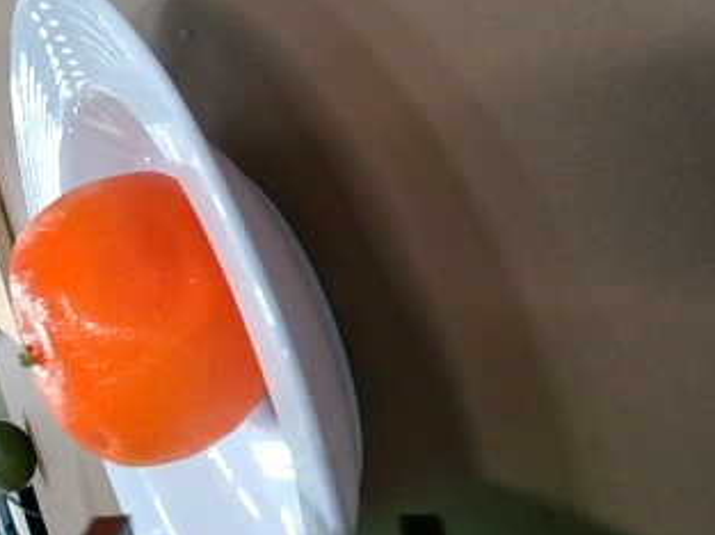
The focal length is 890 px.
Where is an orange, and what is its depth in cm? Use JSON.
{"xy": [138, 321], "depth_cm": 19.3}
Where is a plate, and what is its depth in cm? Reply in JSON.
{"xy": [78, 120], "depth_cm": 24.8}
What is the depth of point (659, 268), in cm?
11.6
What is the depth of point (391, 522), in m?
0.210
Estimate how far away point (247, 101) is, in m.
0.216
